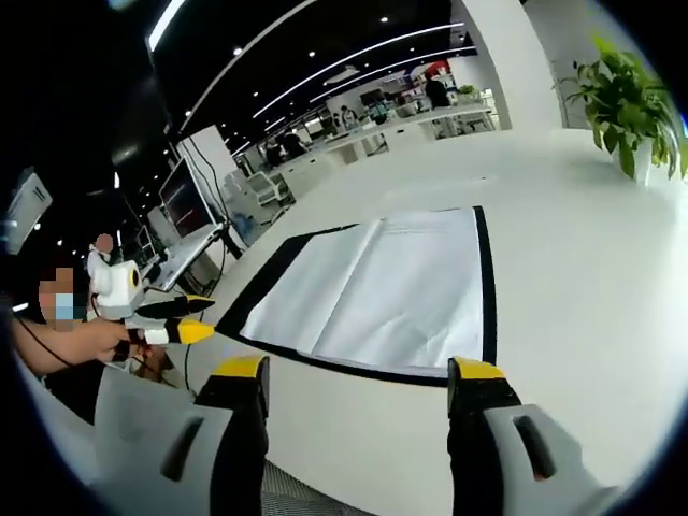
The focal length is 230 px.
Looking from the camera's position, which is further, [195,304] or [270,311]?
[270,311]

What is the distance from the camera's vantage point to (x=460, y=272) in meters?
0.257

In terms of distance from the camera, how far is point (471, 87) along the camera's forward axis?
330.9 centimetres

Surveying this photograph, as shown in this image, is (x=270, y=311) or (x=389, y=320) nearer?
(x=389, y=320)

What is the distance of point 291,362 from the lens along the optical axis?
0.265m

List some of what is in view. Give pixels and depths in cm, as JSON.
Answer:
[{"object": "folder", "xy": [375, 285], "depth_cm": 30.3}]

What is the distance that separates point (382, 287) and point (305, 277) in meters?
0.167

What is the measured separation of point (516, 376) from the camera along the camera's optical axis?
144 mm

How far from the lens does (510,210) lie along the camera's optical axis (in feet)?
1.048

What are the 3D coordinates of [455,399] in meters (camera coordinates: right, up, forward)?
(0.037, -0.049, 0.065)

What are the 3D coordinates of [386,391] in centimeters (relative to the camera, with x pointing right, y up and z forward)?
(3.2, -12.5, 19.3)

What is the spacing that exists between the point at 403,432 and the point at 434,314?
0.410 feet

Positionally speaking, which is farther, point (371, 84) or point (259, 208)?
point (371, 84)

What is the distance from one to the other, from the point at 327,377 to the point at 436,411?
4.93 inches

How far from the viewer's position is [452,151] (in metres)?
0.700

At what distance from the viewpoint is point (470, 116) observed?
2919mm

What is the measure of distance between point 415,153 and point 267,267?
728mm

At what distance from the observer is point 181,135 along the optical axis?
2963 mm
